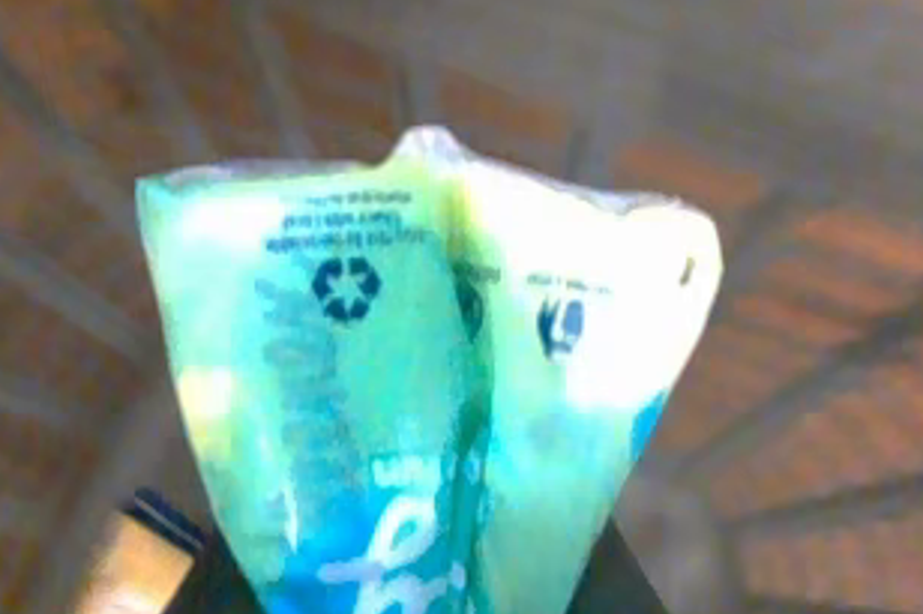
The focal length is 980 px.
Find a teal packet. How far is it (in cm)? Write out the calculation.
Pixel: (406, 420)
Edges: (202, 474), (663, 393)
Apparent size = √((663 − 202)² + (474 − 393)²) = 468 px
Actual size ≈ 3.3 cm
Distance from the camera = focal length × actual size ÷ apparent size = 980 × 3.3 ÷ 468 = 6.9 cm
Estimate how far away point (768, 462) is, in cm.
38.6
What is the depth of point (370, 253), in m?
0.072
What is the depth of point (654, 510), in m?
0.383
